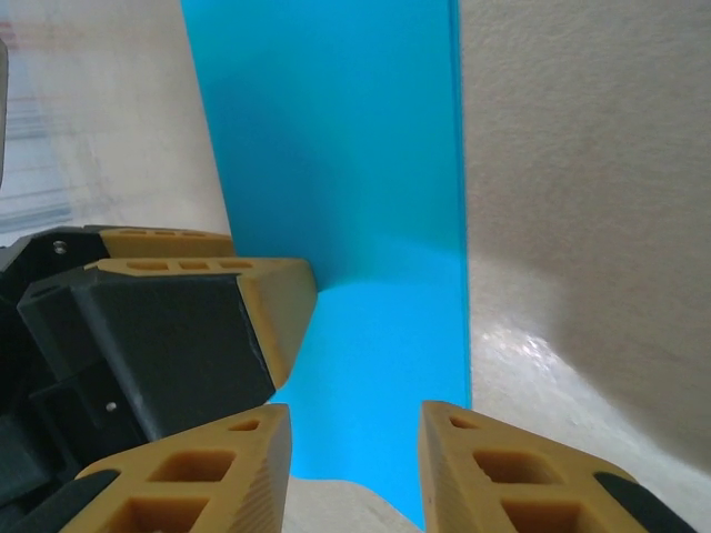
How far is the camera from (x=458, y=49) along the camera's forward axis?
9.2 cm

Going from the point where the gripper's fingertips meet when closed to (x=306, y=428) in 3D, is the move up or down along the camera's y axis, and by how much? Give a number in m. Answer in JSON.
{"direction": "down", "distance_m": 0.037}

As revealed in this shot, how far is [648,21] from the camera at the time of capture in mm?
67

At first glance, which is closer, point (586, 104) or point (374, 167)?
point (586, 104)

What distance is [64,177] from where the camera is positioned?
530 mm

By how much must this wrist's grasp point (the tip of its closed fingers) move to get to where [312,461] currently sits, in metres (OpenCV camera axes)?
(-0.018, 0.053, 0.099)

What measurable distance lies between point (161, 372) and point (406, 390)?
7.3 cm

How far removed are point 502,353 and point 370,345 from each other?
0.164 ft

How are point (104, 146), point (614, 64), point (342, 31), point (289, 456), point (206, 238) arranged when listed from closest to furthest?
point (614, 64) → point (289, 456) → point (342, 31) → point (206, 238) → point (104, 146)

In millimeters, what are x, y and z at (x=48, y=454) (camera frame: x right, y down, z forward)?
(-68, 43, 97)

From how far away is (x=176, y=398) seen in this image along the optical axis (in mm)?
106

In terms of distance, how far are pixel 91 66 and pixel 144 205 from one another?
0.10 m

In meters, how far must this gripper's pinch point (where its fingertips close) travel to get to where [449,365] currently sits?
0.04

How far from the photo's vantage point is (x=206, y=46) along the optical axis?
0.15 m

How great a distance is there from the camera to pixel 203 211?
22.3 centimetres

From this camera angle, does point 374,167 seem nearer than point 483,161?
No

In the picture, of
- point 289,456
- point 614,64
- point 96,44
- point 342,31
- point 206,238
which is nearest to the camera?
point 614,64

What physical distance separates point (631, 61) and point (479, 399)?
0.276 feet

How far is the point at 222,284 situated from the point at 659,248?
0.299 feet

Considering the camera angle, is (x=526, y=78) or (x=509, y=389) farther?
(x=509, y=389)

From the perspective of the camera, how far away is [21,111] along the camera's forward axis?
1.756ft

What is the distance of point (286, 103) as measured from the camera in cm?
13.4

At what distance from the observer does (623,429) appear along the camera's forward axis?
0.291 ft

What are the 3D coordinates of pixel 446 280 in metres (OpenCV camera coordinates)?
(0.024, 0.004, 0.113)

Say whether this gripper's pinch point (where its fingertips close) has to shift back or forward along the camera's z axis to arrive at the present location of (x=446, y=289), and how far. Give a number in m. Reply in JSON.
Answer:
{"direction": "forward", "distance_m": 0.020}

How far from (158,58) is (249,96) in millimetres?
102

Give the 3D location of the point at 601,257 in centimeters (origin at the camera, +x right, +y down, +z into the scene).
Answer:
(4.7, -0.1, 8.2)
